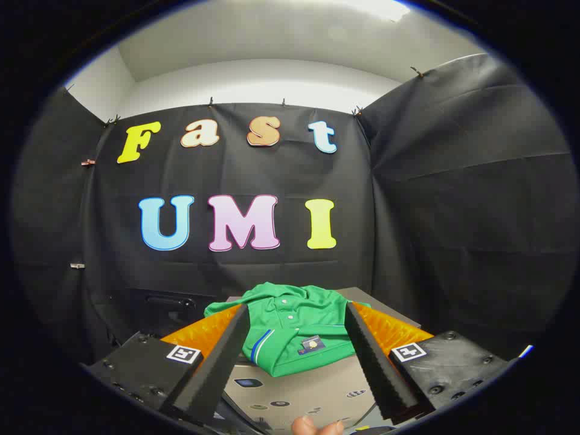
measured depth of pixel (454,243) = 58.2 cm
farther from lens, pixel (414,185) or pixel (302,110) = Pixel (302,110)
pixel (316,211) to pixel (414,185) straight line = 53.6 cm
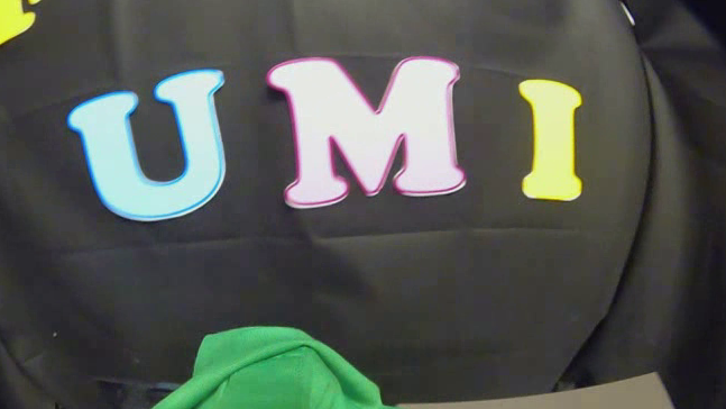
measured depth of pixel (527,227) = 79.3 cm
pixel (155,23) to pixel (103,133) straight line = 27.9 cm
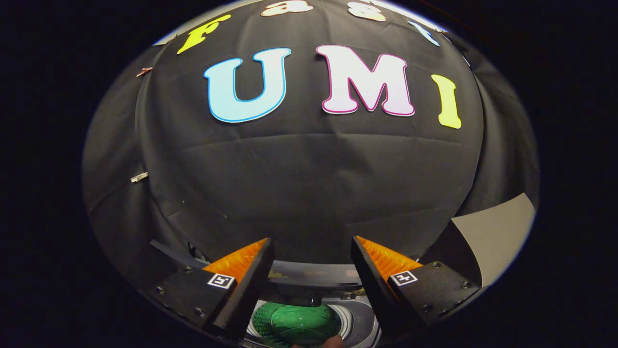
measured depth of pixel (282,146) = 49.6 cm
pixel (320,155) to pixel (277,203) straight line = 26.0 cm
